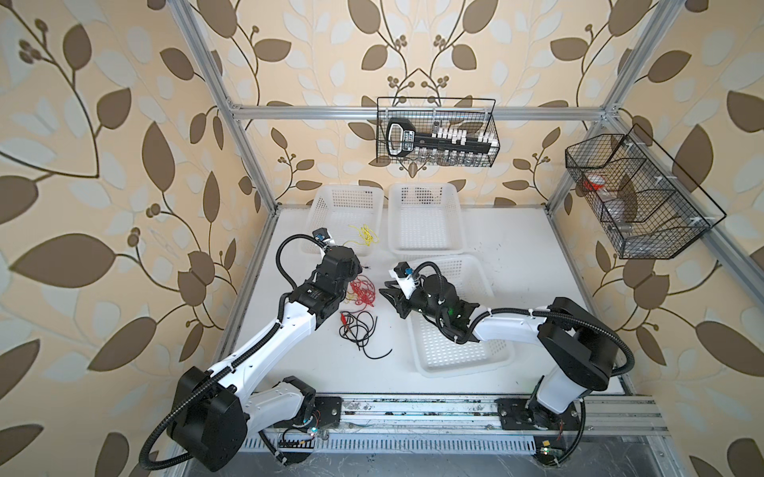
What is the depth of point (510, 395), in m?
0.780
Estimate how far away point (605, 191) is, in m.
0.827
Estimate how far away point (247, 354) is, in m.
0.456
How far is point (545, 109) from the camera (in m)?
0.922
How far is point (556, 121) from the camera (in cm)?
96.5
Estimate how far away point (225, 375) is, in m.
0.424
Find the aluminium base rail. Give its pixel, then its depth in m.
(343, 422), 0.740 m
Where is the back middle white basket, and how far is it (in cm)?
(424, 220), 118.4 cm
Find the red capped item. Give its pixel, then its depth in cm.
(594, 183), 81.8 cm
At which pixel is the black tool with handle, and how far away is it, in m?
(402, 140), 0.856 m
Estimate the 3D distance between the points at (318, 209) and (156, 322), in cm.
59.6
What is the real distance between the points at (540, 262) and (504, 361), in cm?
45.7
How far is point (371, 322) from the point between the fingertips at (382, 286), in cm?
13.7
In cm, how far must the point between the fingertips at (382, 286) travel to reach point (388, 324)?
15.2
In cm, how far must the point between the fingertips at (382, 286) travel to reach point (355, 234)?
16.6
